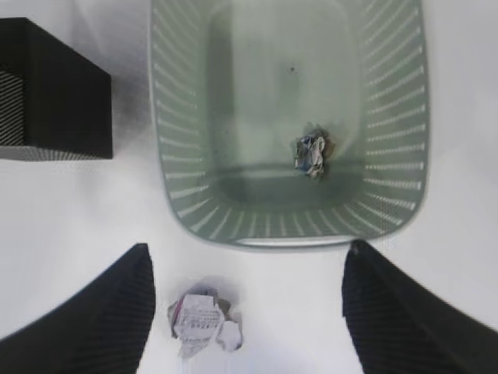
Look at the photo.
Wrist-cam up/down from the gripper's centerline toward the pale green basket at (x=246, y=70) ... Up
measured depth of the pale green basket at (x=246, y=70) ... 308 millimeters
